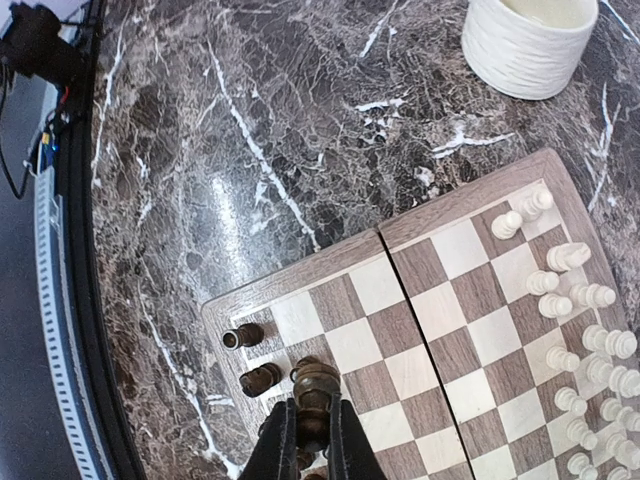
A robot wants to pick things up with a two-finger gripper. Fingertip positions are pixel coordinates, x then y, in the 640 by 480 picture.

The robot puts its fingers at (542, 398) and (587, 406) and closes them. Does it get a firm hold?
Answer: Yes

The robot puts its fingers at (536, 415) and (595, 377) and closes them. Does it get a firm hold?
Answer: Yes

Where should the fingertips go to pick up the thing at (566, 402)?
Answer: [[547, 400], [586, 397]]

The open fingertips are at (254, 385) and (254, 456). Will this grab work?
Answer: No

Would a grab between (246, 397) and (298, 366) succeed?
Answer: Yes

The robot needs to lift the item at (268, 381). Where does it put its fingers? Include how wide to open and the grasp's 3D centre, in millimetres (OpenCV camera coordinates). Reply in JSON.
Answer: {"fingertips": [[264, 352], [271, 399]], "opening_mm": 33, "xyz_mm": [-28, 90, 216]}

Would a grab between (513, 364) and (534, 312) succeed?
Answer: No

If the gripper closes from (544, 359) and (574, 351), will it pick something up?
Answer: Yes

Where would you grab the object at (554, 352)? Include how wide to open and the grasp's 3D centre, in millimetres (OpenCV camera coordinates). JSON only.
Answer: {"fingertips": [[547, 382], [568, 332]], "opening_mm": 35, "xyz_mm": [158, 74, 171]}

